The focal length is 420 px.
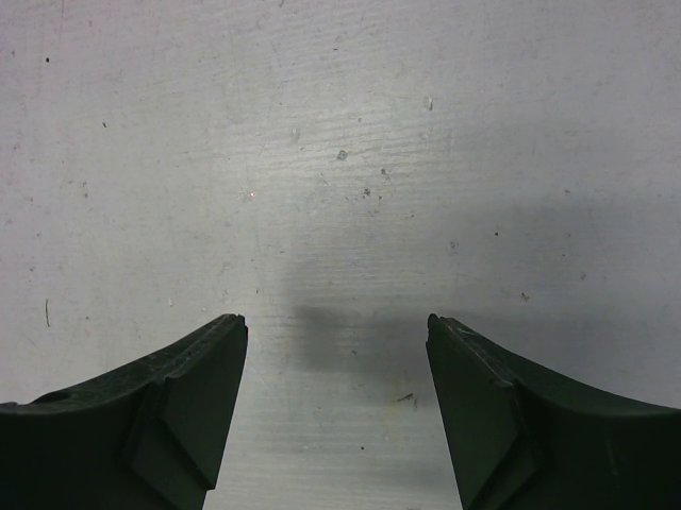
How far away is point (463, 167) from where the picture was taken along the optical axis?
0.155 metres

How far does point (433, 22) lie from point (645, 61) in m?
0.072

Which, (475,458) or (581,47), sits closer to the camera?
(475,458)

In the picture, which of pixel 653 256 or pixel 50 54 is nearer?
pixel 653 256

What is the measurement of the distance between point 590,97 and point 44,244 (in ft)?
0.798

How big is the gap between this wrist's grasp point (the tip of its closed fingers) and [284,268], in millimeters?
35

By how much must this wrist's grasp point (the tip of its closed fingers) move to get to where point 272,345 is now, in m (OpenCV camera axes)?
(-0.025, 0.021, 0.031)

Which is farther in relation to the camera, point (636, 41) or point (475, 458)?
point (636, 41)

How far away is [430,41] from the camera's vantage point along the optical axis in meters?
0.153

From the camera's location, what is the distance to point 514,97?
149 millimetres

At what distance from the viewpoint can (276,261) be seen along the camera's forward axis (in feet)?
0.576

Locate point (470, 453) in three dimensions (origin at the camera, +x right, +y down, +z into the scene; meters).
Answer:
(0.033, 0.049, 0.103)

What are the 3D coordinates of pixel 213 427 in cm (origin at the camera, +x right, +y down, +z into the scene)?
(-3.4, 4.8, 11.4)

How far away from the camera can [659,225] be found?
0.468ft

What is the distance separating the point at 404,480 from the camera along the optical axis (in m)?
0.174

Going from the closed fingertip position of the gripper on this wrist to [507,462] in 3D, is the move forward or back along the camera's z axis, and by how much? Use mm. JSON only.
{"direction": "back", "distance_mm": 69}

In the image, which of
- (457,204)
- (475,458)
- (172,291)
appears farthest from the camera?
(172,291)

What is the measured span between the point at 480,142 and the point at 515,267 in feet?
0.156

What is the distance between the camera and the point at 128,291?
194mm

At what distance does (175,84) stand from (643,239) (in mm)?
191

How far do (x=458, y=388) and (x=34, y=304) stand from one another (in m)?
0.208

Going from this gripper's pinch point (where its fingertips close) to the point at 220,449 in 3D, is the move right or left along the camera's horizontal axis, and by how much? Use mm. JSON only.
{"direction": "left", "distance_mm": 32}

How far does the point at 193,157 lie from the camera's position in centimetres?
17.9

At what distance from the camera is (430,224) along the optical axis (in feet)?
0.525

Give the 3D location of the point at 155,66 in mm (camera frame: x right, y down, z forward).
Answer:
(-79, -81, 179)

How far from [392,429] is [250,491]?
0.075 m

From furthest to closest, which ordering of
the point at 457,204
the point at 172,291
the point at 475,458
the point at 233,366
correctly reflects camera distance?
the point at 172,291, the point at 457,204, the point at 233,366, the point at 475,458
